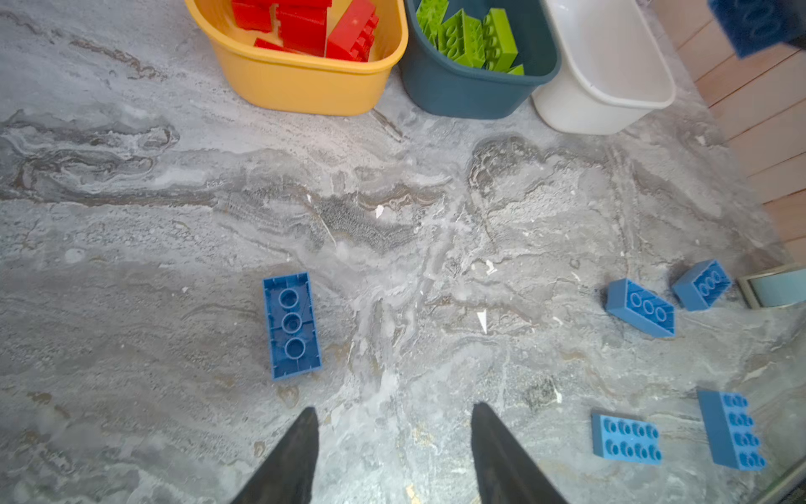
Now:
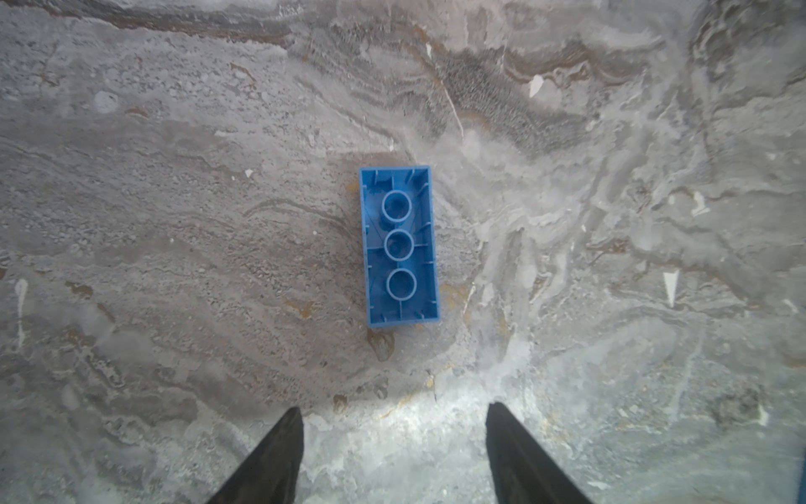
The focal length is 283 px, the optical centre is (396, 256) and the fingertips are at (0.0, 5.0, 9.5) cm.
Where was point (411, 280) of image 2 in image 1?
[301, 344]
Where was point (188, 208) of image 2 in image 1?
[137, 320]
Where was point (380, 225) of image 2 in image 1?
[278, 311]
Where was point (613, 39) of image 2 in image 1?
[422, 180]
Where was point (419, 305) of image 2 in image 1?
[310, 360]
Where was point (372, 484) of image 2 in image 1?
out of view
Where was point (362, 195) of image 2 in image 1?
[265, 294]
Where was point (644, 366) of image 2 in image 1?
[476, 376]
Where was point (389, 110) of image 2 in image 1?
[285, 236]
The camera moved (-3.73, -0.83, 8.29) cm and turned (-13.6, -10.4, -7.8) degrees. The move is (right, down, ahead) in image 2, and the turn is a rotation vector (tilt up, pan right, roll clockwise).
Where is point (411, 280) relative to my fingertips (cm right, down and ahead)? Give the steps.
Match in image 1: (301, 344)
Lens distortion: small
With the camera's turn undone = (301, 344) rotated by (13.6, 10.4, 7.8) degrees = (352, 263)
Shift in x = 352 - 411 = -59 px
Pixels from centre = 352 - 396 = -44 px
Depth = (focal length × move right - pixels from centre × move ahead) / shift = (283 × (-3.73) - (-44) × 8.29) / (-59) = (-1055.59 - (-364.76)) / (-59) = -690.83 / (-59) = 11.7 cm
Right of the camera = (x - centre x) × depth / focal length = (411 - 396) × 11.7 / 283 = 0.6 cm
Down from the camera = (y - centre y) × depth / focal length = (280 - 256) × 11.7 / 283 = 1.0 cm
From the fingertips = (right, down, depth) - fingertips = (0.6, 1.0, 11.7) - (0.0, 5.0, 9.5) = (0.6, -4.0, 2.2) cm
Between the fingers? no
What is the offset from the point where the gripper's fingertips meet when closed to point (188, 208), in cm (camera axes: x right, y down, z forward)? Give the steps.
Match in image 1: (137, 320)
Lens distortion: small
With the camera's turn undone = (137, 320) rotated by (13.6, 10.4, 7.8) degrees = (220, 221)
Shift in x = 220 - 188 = 32 px
Pixels from centre = 220 - 396 = -176 px
Depth = (focal length × move right - pixels from centre × move ahead) / shift = (283 × (-3.73) - (-176) × 8.29) / 32 = (-1055.59 - (-1459.04)) / 32 = 403.45 / 32 = 12.6 cm
Right of the camera = (x - centre x) × depth / focal length = (188 - 396) × 12.6 / 283 = -9.3 cm
Down from the camera = (y - centre y) × depth / focal length = (208 - 256) × 12.6 / 283 = -2.1 cm
From the fingertips = (right, down, depth) - fingertips = (-9.3, -2.1, 12.6) - (0.0, 5.0, 9.5) = (-9.3, -7.1, 3.1) cm
Between the fingers? no
